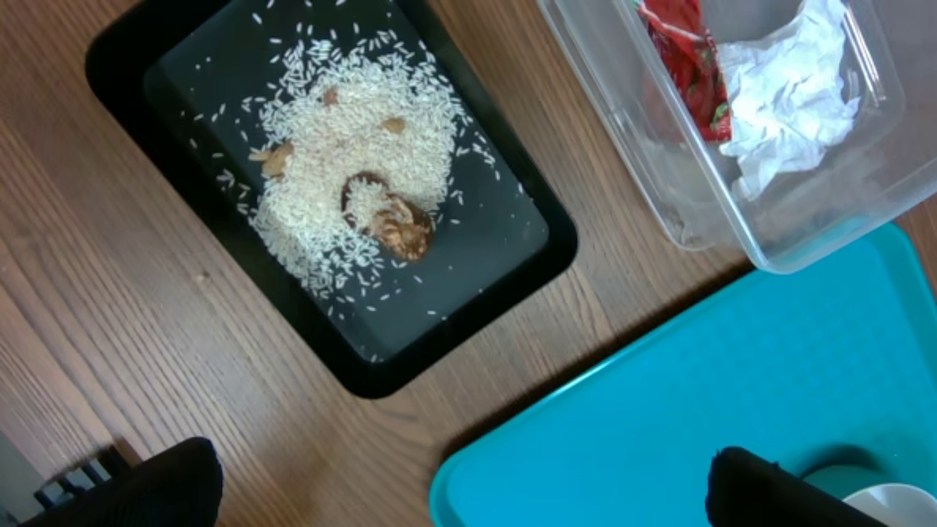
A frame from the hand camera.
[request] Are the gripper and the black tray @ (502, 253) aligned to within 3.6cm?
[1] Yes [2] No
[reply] 2
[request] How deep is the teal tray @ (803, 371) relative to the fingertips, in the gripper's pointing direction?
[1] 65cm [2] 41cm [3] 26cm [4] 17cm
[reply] 3
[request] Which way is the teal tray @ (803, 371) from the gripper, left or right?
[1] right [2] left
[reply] 1
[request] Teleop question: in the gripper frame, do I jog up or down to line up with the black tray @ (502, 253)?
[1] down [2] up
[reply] 1
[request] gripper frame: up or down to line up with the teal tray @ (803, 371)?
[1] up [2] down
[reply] 2
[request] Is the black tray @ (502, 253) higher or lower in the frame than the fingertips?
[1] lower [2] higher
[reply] 2
